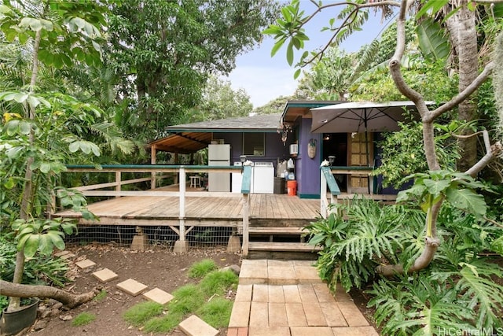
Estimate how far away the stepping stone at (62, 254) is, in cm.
398.4
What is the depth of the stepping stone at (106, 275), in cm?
333.6
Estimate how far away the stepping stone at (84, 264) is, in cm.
366.8
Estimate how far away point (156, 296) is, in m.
2.881
